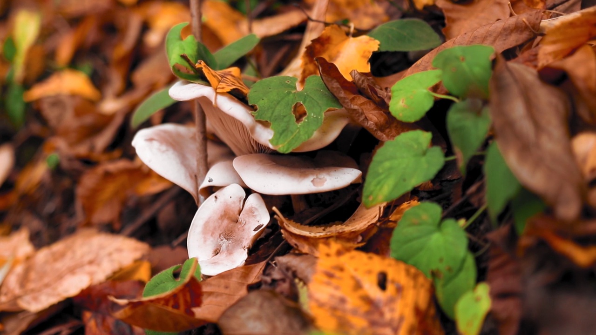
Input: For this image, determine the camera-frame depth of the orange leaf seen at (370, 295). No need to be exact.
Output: 7 inches.
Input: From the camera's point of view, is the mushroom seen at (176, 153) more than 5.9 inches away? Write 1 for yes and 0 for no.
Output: 1
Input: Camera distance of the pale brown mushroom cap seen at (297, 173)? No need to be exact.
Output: 9 inches.
